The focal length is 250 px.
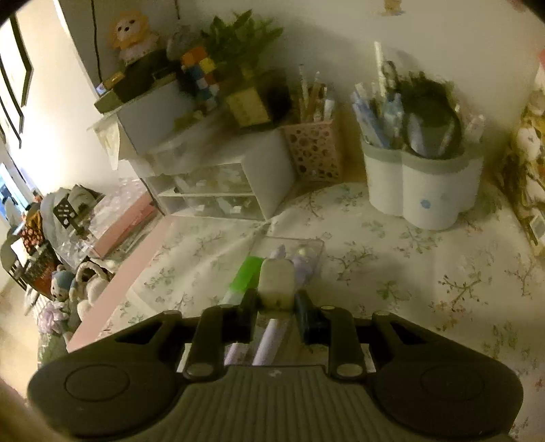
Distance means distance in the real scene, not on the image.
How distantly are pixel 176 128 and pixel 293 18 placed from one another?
22.7 centimetres

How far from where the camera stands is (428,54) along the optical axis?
212 mm

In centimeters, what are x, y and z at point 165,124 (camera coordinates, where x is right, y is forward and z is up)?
(-15.3, 30.6, 15.6)

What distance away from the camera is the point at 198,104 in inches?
13.16

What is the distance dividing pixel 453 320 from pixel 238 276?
0.19 m

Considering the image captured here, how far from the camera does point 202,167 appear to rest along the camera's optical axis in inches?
12.28

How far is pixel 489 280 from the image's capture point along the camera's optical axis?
6.87 inches

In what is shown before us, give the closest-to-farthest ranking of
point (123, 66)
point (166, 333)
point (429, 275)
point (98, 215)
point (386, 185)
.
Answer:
point (166, 333)
point (429, 275)
point (386, 185)
point (123, 66)
point (98, 215)

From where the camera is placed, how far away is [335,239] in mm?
280

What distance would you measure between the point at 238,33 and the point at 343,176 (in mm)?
255

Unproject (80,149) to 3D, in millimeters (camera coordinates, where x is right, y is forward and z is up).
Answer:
(-757, 730, 337)

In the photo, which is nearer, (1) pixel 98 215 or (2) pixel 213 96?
(2) pixel 213 96

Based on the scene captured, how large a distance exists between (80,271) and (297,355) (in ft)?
2.44

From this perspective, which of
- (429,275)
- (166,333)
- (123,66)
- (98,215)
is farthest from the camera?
(98,215)

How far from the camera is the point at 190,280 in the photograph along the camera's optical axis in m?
0.30

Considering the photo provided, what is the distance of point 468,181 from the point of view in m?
0.20

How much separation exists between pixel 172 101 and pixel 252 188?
7.20 inches

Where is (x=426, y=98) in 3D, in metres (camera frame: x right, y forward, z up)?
(0.141, 0.179, 0.128)

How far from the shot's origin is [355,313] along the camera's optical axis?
0.21 m

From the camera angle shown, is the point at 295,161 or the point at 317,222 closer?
the point at 317,222

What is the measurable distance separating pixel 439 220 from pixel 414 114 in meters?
0.11

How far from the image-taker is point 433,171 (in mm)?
191

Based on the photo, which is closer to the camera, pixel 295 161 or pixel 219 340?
pixel 219 340
